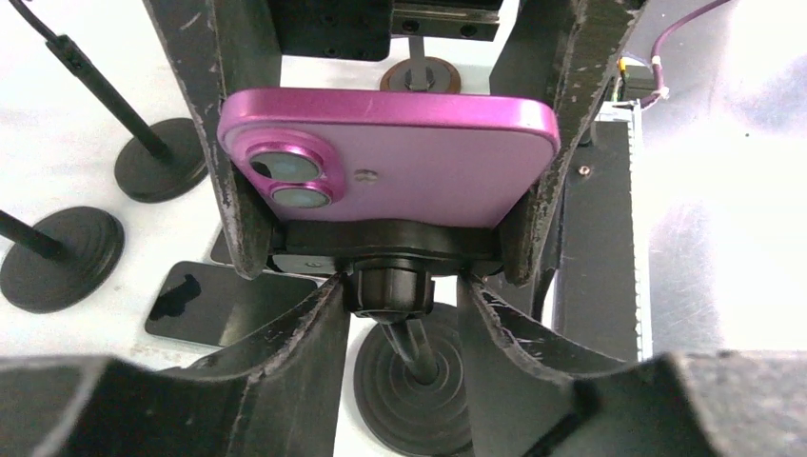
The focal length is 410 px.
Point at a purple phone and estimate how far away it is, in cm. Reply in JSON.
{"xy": [345, 154], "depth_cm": 8.7}
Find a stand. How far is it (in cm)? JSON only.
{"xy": [63, 257], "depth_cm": 39.0}
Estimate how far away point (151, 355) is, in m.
0.346
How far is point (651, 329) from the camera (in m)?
0.307
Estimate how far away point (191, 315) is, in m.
0.355
